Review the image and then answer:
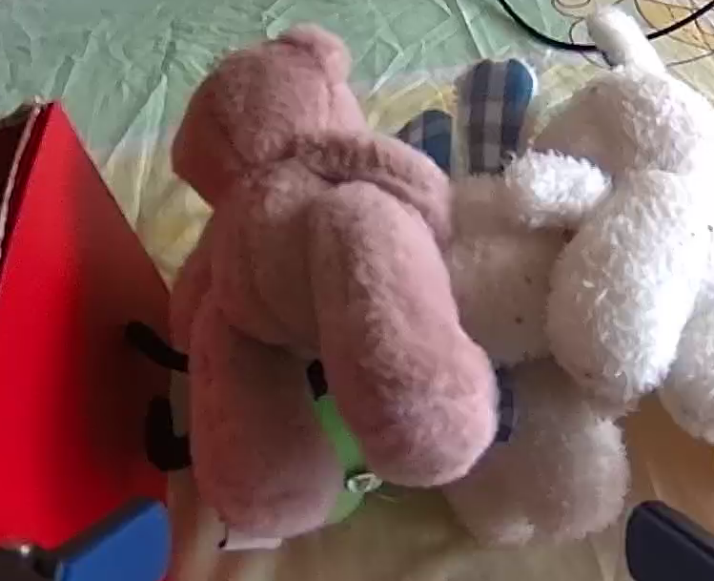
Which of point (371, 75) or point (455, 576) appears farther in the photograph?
point (371, 75)

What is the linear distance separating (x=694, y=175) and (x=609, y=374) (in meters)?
0.072

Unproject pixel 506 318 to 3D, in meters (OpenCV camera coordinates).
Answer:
(0.041, 0.007, 0.191)

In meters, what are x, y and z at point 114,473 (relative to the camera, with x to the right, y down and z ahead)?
(-0.086, 0.063, 0.235)

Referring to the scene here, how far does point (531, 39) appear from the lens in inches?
15.81

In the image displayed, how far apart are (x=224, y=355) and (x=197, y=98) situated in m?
0.087

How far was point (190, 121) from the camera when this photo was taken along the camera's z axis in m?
0.226

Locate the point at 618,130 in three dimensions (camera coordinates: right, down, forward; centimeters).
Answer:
(7.9, -5.0, 20.3)

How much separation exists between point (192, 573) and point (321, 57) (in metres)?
0.194

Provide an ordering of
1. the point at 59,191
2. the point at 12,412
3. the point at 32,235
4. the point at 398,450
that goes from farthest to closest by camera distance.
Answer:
the point at 59,191 → the point at 32,235 → the point at 12,412 → the point at 398,450

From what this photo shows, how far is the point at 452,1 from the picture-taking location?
43.6 cm

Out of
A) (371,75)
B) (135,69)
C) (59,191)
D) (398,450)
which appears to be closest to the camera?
(398,450)

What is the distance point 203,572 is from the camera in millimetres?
255

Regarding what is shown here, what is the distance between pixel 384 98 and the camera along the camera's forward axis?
1.276 ft

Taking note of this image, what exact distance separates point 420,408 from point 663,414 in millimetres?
149

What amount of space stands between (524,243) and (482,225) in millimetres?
13

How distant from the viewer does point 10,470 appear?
0.171m

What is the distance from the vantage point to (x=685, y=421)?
17.4 cm

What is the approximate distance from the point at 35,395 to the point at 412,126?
0.172 meters

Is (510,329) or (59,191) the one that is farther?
(59,191)

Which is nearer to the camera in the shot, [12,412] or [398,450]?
[398,450]

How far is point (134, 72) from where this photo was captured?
0.457m

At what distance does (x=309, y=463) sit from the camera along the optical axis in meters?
0.190
